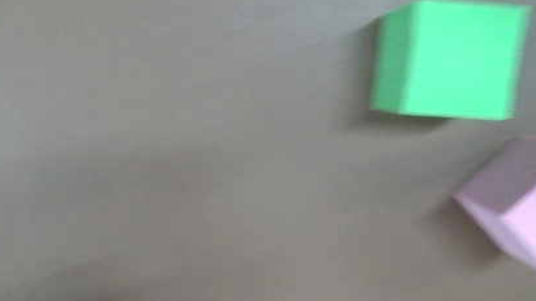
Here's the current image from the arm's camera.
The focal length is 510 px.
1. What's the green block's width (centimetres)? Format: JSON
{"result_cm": 7.9}
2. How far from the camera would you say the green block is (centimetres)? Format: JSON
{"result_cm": 27.5}
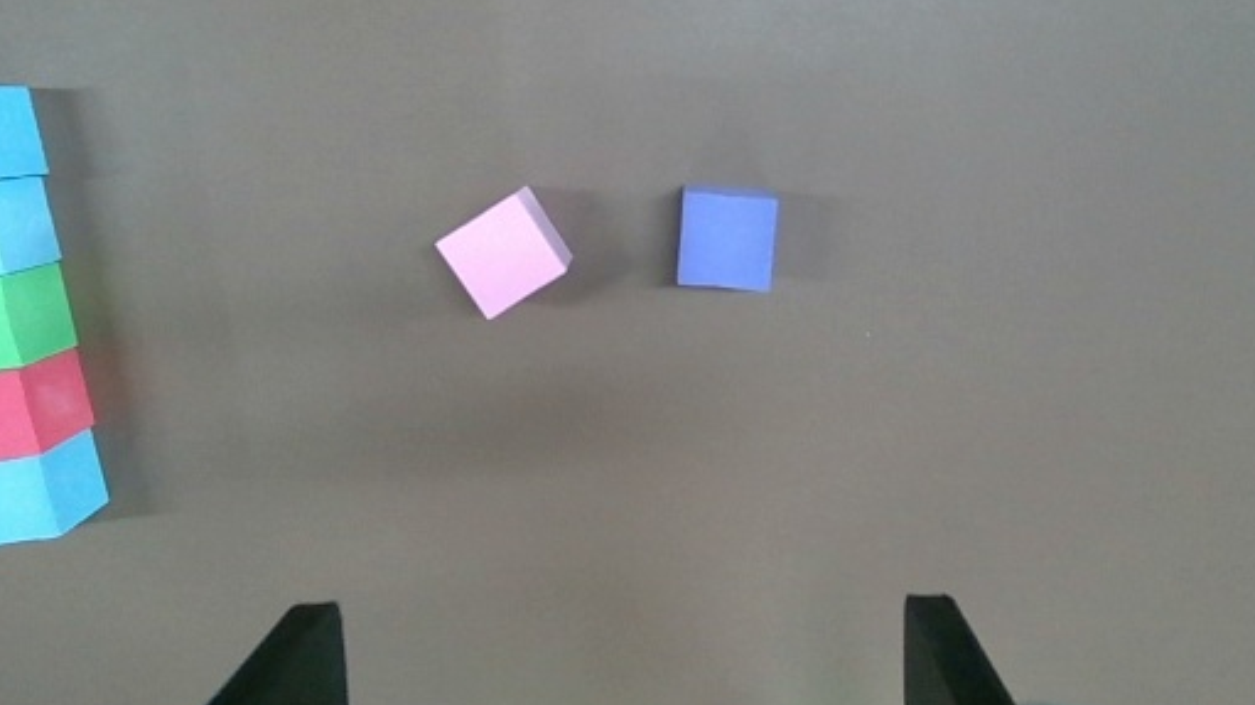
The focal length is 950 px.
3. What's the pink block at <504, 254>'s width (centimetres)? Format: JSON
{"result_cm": 6.7}
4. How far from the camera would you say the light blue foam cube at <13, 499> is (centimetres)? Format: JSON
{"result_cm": 62.6}
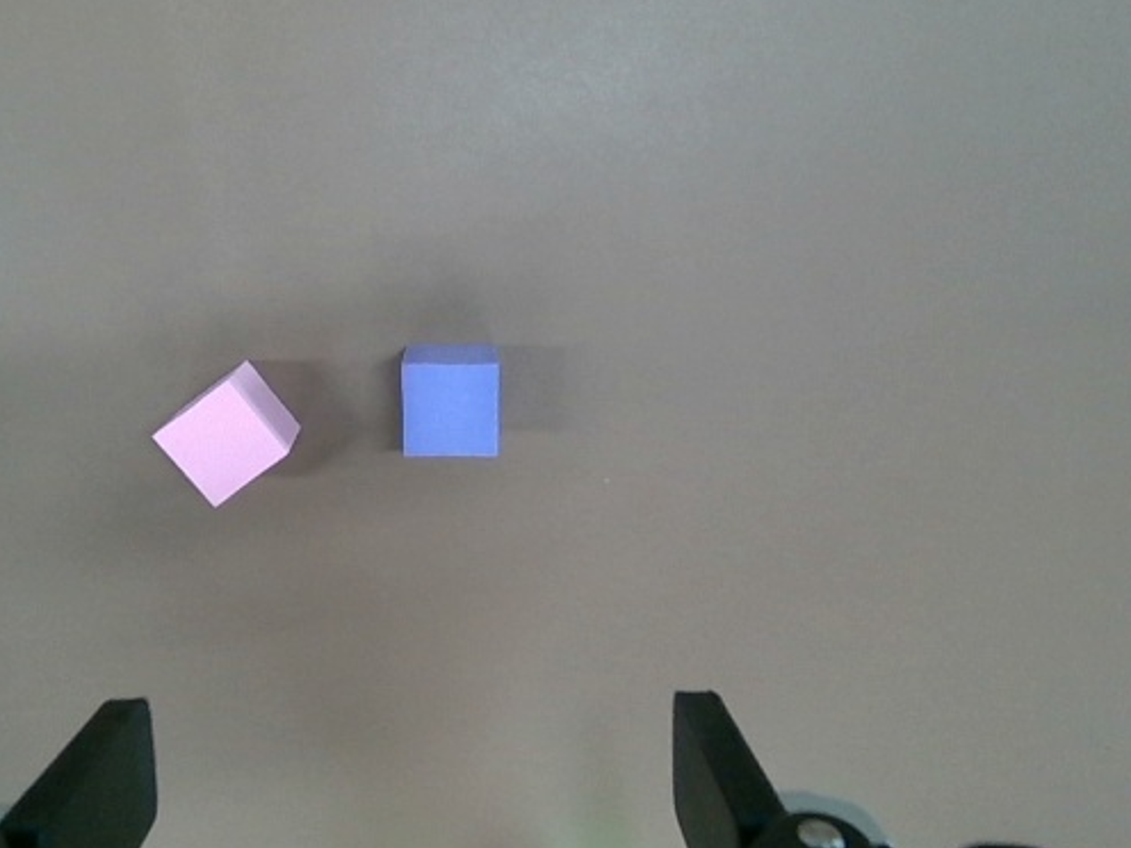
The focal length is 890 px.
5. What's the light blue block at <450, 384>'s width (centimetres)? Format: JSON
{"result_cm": 5.9}
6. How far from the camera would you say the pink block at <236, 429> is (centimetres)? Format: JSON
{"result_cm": 54.3}
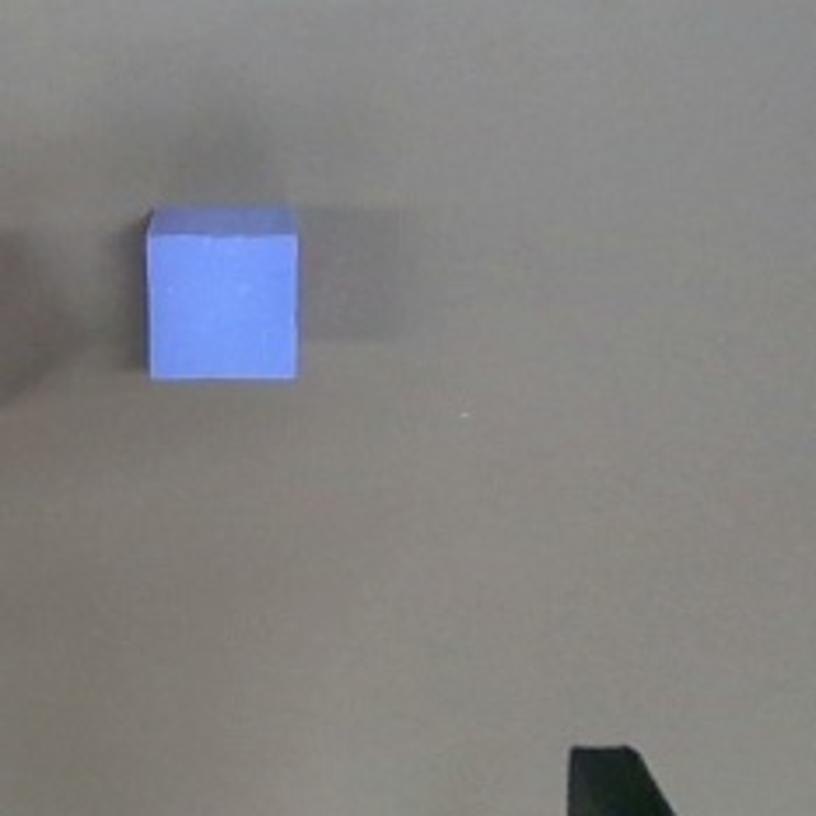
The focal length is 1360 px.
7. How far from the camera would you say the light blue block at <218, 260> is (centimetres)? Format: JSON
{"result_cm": 53.9}
